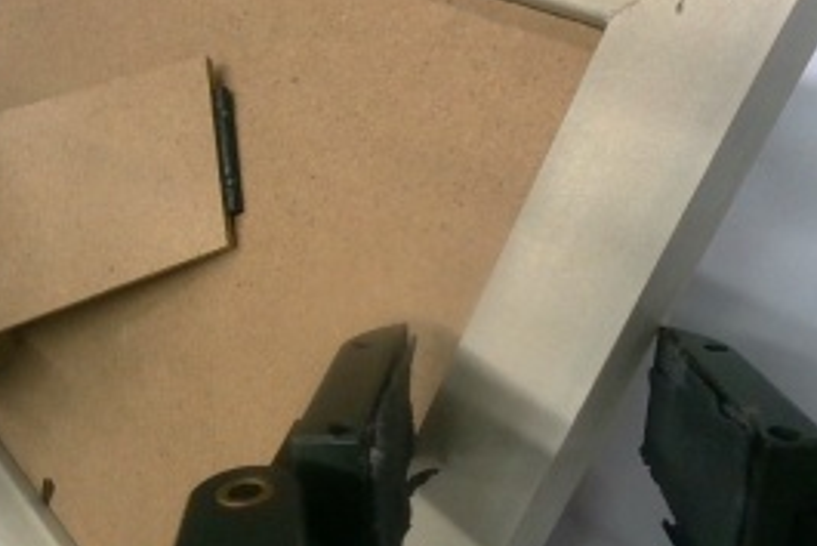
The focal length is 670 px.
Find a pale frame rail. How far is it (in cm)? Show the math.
Position in the image: (584, 291)
Edge pixels: (485, 297), (631, 376)
Size in pixels = sqrt((631 - 485)**2 + (376 - 297)**2) = 166 px
Real size ~ 2.3 cm
Distance from the camera = focal length * real size / size in pixels = 670 * 2.3 / 166 = 9.3 cm
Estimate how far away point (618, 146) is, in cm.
8.6
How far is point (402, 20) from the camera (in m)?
0.117
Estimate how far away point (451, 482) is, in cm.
9.8
